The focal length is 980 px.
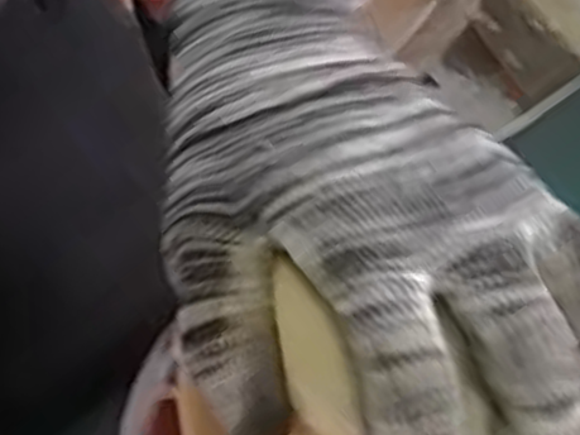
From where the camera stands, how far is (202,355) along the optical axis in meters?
0.231

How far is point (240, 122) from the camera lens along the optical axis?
0.238 m

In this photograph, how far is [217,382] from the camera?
8.96 inches

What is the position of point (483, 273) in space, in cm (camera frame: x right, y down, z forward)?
(4.2, 1.2, 21.5)

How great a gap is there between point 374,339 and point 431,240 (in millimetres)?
27

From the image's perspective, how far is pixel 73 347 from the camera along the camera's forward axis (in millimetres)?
436

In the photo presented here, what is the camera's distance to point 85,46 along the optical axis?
0.419 m

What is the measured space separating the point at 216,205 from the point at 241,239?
1.0cm

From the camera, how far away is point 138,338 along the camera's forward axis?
1.585 feet

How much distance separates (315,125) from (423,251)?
41mm

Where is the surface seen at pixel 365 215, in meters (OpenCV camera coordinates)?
(0.017, -0.001, 0.219)

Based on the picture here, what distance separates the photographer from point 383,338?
8.15 inches

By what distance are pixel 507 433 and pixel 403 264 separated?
4.3 centimetres

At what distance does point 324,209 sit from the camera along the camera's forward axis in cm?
22.2

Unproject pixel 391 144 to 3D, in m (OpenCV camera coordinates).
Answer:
(0.024, -0.018, 0.233)

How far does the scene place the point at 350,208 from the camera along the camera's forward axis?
8.66 inches
